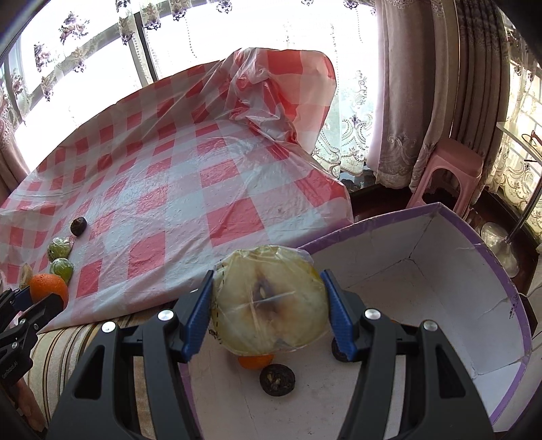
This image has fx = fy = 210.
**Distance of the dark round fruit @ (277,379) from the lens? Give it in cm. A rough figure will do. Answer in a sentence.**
The estimated depth of the dark round fruit @ (277,379) from the camera is 18 cm.

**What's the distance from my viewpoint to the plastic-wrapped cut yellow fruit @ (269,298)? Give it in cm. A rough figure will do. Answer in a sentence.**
From where the picture was taken, the plastic-wrapped cut yellow fruit @ (269,298) is about 10 cm away.

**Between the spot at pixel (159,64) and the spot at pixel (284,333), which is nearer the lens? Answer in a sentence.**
Between the spot at pixel (284,333) and the spot at pixel (159,64), the one that comes first in depth is the spot at pixel (284,333).

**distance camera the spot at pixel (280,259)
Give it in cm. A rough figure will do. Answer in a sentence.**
In camera coordinates, the spot at pixel (280,259) has a depth of 11 cm.

